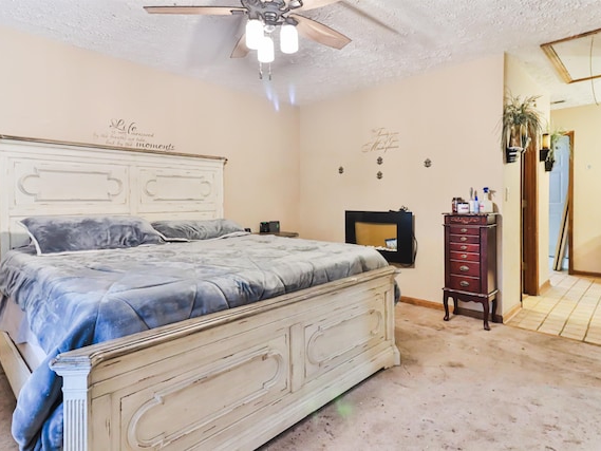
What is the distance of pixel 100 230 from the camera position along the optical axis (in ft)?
8.64

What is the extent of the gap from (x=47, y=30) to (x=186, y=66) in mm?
1112

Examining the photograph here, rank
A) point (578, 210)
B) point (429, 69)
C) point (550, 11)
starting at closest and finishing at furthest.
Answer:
1. point (550, 11)
2. point (429, 69)
3. point (578, 210)

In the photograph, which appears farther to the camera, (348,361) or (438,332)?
(438,332)

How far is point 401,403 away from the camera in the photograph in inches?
78.8

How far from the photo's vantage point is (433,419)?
73.0 inches

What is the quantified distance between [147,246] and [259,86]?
2.38m

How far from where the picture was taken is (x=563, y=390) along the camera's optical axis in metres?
2.13

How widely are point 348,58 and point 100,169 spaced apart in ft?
7.93

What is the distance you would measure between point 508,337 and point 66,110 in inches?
162

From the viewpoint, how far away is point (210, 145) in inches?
160

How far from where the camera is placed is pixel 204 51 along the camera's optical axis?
125 inches

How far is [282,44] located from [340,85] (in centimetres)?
212

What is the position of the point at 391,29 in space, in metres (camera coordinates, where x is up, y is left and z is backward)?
(1.51, -0.70, -2.80)

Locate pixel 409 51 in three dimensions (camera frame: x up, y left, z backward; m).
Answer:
(1.54, -0.96, -3.22)

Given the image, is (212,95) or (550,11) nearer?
(550,11)

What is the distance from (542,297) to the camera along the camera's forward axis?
13.9 ft

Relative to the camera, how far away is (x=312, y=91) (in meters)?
4.36

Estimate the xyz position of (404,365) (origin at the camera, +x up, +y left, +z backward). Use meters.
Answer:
(-0.95, -0.70, -2.46)

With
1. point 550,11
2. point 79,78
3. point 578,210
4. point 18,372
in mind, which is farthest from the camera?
point 578,210

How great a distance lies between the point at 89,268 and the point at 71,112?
75.9 inches

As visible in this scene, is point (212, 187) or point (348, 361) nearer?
point (348, 361)

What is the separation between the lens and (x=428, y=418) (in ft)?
6.12
